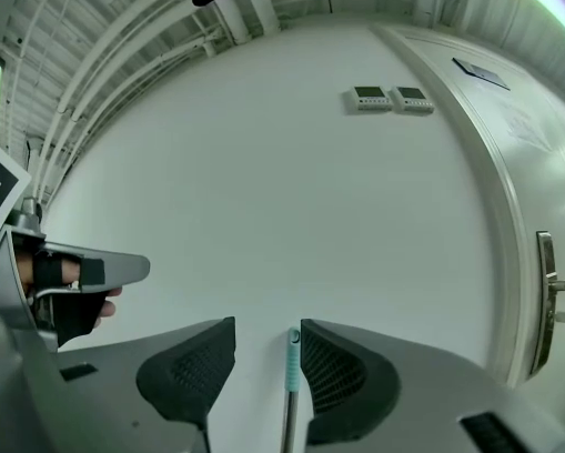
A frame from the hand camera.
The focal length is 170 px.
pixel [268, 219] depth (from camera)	30.2 centimetres
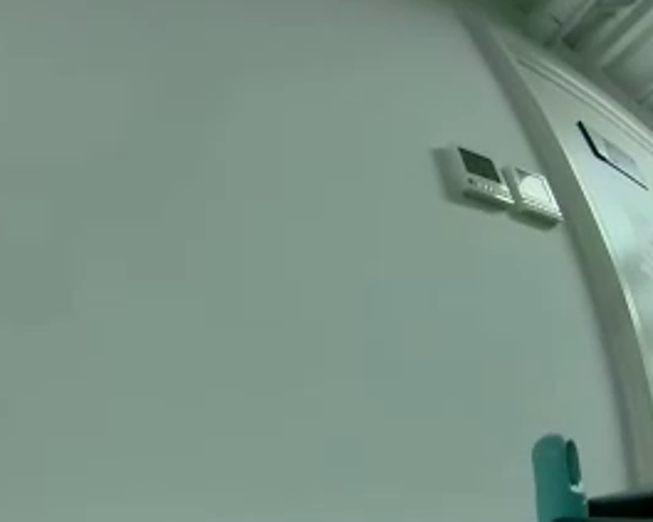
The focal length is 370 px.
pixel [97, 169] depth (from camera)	31.9 centimetres
